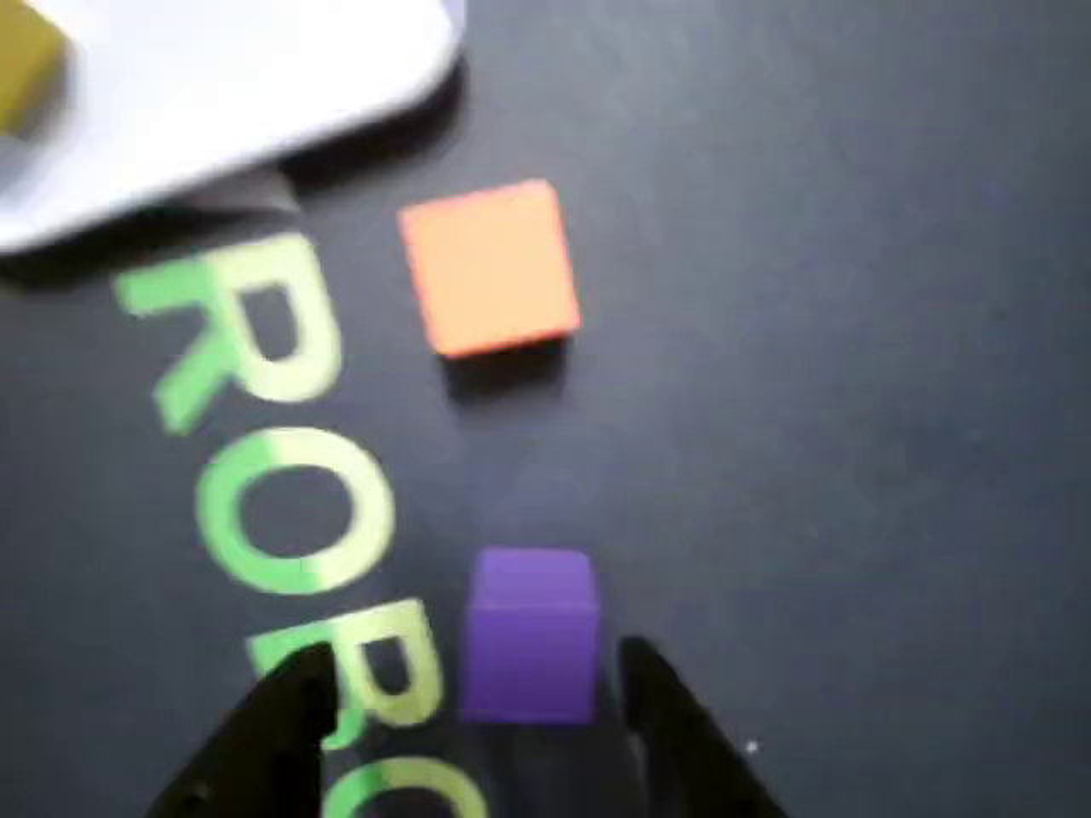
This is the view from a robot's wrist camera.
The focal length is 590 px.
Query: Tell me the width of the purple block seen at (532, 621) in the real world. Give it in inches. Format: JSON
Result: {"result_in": 0.9}
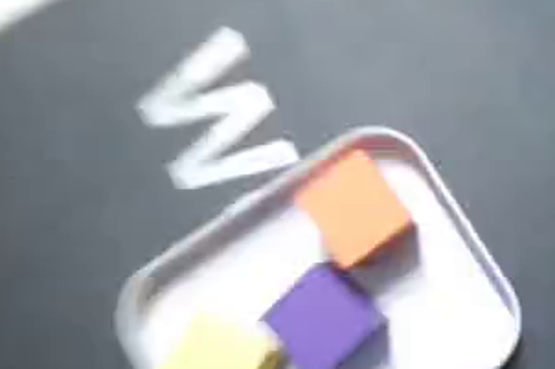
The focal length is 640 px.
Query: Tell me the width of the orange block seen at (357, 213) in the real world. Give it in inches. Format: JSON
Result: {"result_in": 0.9}
